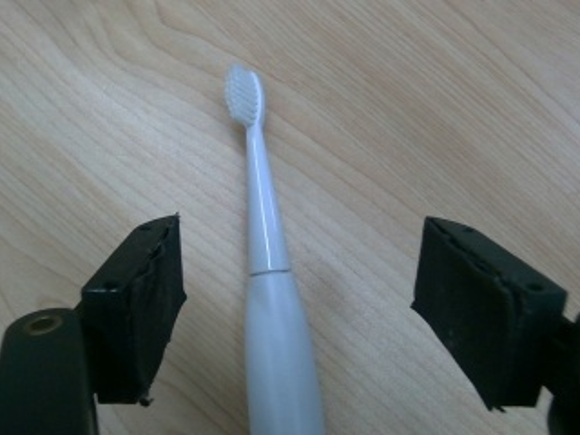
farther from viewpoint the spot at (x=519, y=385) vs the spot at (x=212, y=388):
The spot at (x=212, y=388).
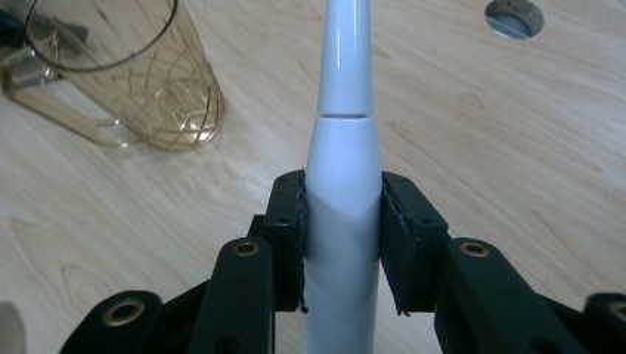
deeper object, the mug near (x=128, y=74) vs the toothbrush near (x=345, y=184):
The mug.
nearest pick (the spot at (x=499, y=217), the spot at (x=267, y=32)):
The spot at (x=499, y=217).
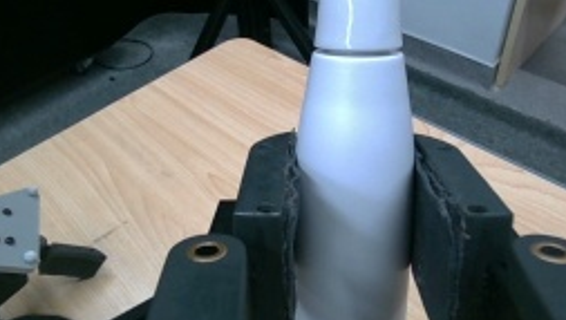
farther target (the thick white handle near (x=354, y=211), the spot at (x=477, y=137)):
The spot at (x=477, y=137).
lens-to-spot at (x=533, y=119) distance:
132 centimetres.
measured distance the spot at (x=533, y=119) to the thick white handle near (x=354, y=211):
141 centimetres.
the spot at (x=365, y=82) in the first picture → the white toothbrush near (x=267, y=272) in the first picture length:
10 centimetres.
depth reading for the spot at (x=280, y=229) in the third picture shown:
8 centimetres.
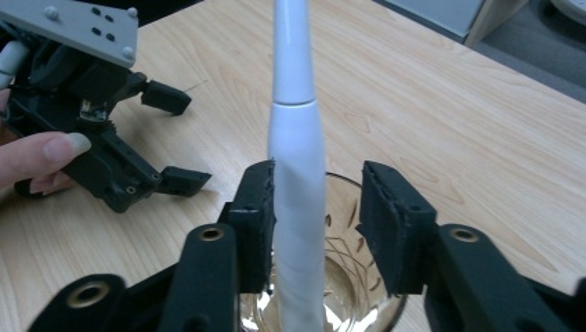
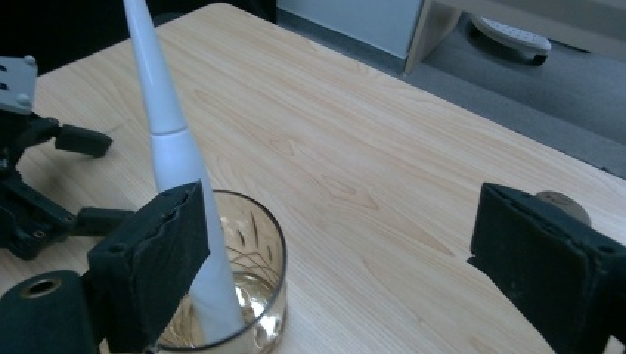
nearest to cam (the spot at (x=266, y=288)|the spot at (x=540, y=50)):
The spot at (x=266, y=288).
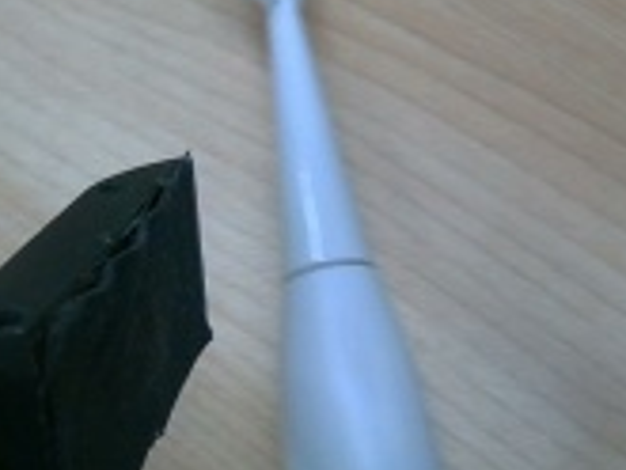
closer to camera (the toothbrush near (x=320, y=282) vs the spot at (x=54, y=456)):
The spot at (x=54, y=456).
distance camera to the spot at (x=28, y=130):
17 centimetres.
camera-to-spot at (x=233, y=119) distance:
17 centimetres.
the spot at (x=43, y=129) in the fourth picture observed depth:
18 centimetres.
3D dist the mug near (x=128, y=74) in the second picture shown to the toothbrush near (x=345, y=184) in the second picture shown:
13 centimetres.
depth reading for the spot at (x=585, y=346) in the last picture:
15 centimetres.
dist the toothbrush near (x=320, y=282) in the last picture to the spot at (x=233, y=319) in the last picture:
2 centimetres.
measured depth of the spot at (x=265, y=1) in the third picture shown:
149 centimetres.
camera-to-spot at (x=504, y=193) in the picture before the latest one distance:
8 centimetres.
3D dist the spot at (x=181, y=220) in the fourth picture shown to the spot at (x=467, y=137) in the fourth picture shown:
26 centimetres.
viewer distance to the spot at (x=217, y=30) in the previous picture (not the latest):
47 centimetres.
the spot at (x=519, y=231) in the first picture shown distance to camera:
17 centimetres.
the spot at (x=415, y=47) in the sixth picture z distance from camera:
17 centimetres.
